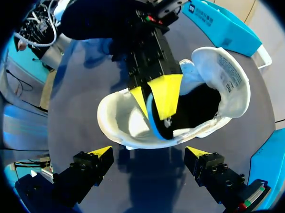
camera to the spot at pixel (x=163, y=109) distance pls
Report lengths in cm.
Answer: 8.3 cm.
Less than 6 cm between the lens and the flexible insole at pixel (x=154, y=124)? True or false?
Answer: False.
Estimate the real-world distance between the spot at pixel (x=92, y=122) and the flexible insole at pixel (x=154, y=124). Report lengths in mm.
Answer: 176 mm.
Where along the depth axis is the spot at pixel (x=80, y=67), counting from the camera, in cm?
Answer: 26.9 cm.
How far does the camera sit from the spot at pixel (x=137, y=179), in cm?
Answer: 16.8 cm.
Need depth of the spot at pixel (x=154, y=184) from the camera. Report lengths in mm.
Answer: 161 mm.
